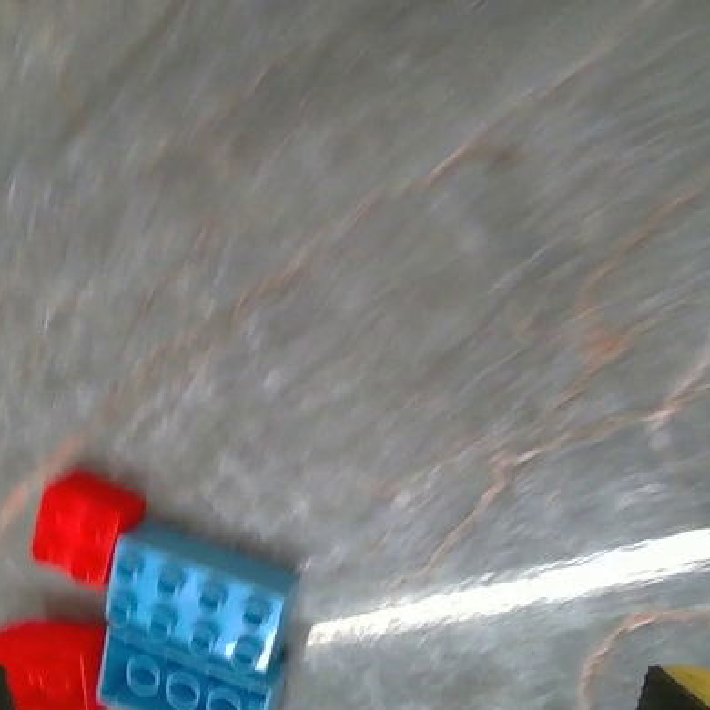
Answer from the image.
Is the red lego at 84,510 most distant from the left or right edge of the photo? right
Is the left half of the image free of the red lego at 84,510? no
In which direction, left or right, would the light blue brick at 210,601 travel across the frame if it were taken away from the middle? left
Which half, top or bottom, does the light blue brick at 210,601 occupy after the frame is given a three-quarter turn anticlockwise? top
